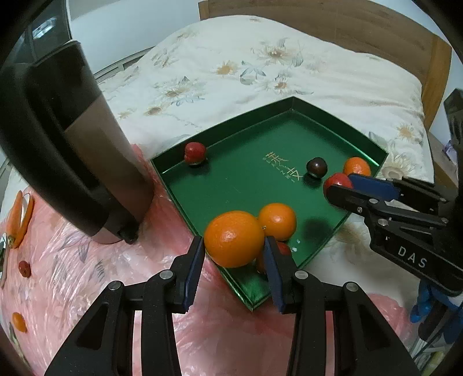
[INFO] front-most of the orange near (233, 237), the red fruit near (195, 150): orange
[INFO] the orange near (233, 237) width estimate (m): 0.038
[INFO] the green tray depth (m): 0.256
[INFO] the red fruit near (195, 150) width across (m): 0.030
